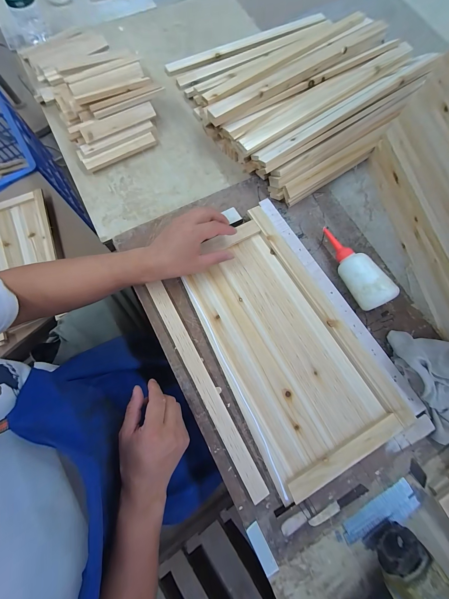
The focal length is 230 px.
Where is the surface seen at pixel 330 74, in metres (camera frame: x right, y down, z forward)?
(0.223, -0.472, 0.483)

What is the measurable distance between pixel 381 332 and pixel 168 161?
55.3 centimetres

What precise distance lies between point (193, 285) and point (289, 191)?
262mm

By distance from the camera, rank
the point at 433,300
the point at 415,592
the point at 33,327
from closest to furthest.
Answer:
the point at 415,592, the point at 433,300, the point at 33,327

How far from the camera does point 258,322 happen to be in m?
0.406

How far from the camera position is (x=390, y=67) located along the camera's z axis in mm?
493

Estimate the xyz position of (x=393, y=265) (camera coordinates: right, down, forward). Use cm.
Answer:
(33.7, -6.7, 45.8)

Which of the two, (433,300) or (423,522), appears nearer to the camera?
(423,522)

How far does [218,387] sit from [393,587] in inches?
12.83

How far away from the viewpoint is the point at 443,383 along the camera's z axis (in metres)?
0.359

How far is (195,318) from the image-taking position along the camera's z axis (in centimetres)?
41.5

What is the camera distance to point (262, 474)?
35.0cm

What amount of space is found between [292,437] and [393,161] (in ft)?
1.767

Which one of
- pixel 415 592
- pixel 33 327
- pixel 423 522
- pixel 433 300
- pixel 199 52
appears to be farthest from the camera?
pixel 33 327

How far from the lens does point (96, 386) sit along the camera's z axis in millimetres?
430

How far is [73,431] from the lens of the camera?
28.7cm

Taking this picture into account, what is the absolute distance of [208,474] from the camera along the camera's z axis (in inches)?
16.86

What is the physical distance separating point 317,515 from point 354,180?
61.9 cm

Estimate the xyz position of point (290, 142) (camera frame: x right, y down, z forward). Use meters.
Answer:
(0.127, -0.301, 0.441)

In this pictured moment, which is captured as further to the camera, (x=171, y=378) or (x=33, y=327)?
(x=33, y=327)

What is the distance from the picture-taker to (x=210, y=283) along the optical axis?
0.414 meters

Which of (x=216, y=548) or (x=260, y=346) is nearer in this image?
(x=260, y=346)

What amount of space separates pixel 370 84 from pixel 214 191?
0.396 metres
